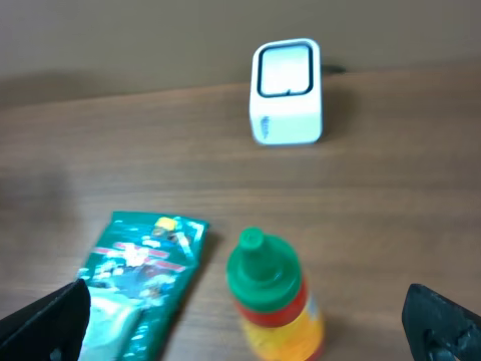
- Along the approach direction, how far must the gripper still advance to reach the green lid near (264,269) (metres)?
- 0.060 m
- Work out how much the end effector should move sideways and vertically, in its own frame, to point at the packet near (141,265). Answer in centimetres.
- Left: 11.3 cm / down: 15.6 cm
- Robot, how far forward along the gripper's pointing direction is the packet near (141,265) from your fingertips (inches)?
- 8.1 in
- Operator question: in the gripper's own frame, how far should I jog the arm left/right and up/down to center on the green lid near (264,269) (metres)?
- Right: 0.009 m / down: 0.039 m
